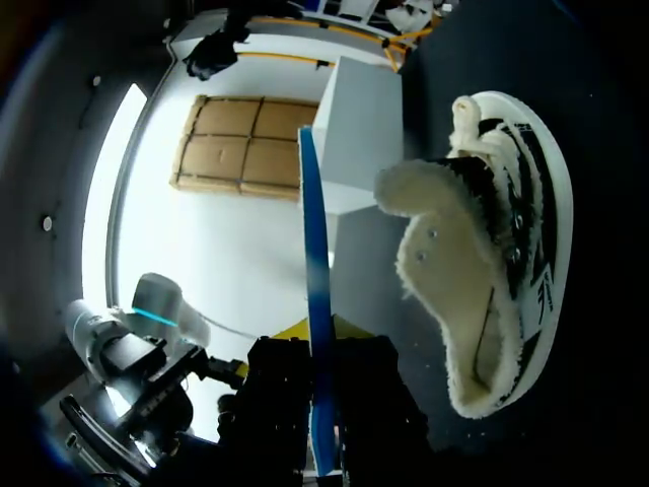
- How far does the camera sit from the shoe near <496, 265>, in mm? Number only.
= 61
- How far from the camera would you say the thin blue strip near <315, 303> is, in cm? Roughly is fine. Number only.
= 8
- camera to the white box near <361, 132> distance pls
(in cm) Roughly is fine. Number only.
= 33
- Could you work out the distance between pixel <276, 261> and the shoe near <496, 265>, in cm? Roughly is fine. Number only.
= 151
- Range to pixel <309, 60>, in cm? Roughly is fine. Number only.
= 103
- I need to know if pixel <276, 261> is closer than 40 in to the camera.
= No.
